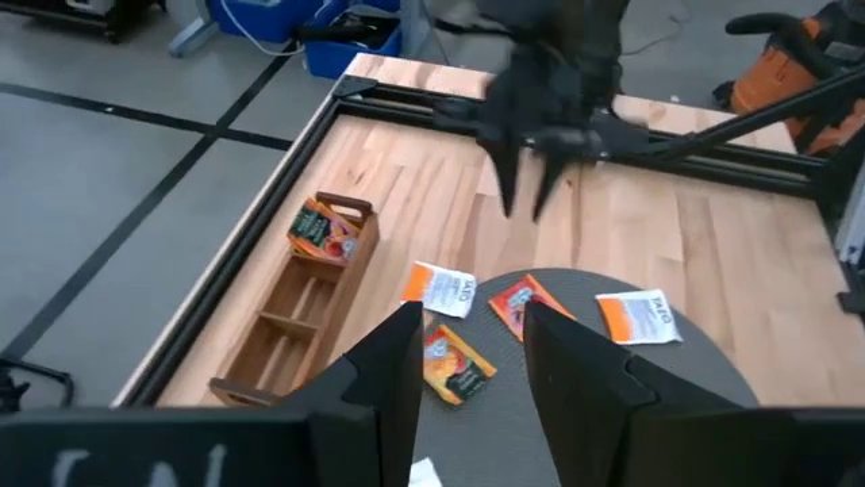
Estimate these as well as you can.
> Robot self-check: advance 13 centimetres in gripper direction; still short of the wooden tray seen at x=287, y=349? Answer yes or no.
yes
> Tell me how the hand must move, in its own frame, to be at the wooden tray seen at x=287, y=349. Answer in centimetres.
left 16.7, down 20.1, forward 29.6
